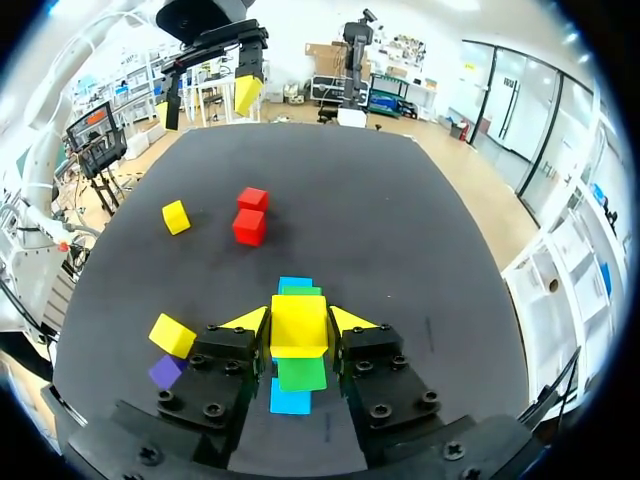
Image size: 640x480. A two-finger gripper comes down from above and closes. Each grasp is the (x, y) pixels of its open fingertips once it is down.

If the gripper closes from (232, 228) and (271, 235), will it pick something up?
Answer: Yes

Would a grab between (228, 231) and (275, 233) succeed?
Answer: Yes

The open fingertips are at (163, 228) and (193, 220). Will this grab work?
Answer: Yes

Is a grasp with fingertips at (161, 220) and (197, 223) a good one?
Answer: Yes

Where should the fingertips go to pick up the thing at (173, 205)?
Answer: [[163, 229], [194, 214]]

